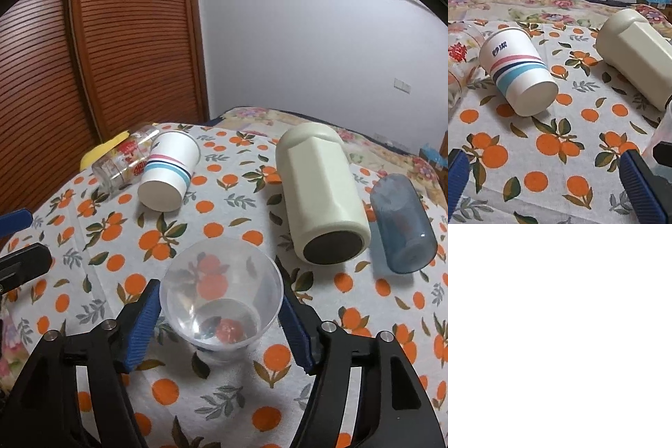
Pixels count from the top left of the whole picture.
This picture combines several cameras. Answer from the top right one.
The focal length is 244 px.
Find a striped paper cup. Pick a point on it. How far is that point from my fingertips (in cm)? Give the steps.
Where the fingertips would meet: at (545, 151), depth ≈ 13.1 cm
Striped paper cup: at (517, 75), depth ≈ 23.8 cm
Forward = object depth - fingertip depth = 23.8 - 13.1 = 10.7 cm
Right of the fingertips ≈ -2.7 cm
Down from the fingertips ≈ -4.8 cm
Distance = √(forward² + right² + down²) = √(10.7² + (-2.7)² + (-4.8)²) = 12.0 cm
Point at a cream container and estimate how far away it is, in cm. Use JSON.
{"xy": [642, 63], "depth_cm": 28.1}
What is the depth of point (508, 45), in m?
0.258
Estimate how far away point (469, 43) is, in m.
0.267
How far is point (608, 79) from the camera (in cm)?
33.6
